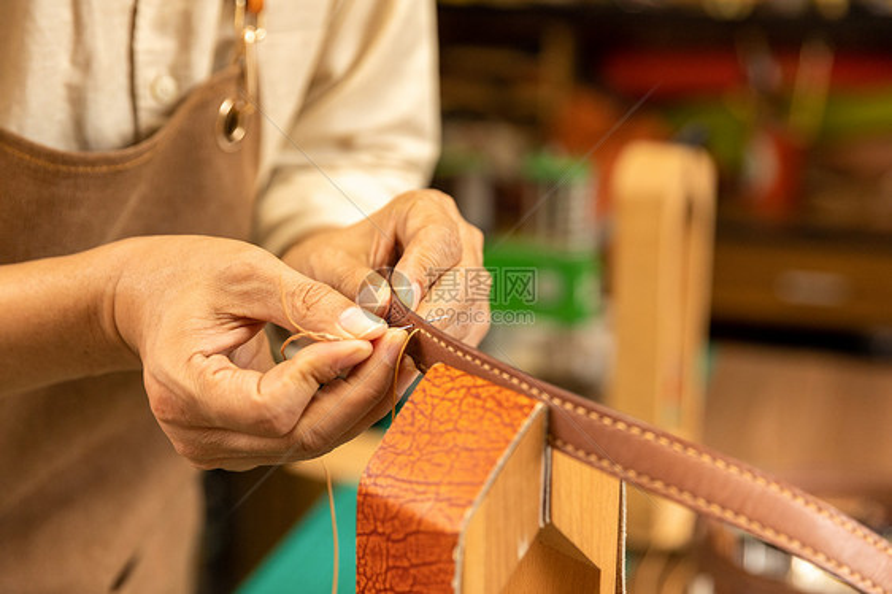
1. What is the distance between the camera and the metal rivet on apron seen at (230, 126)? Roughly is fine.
73 cm.
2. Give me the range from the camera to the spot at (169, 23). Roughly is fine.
That's 71 cm.
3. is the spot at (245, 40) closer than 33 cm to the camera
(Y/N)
N.
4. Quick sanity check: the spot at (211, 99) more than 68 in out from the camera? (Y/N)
N.
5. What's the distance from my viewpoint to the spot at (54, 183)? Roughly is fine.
I'd estimate 67 cm.
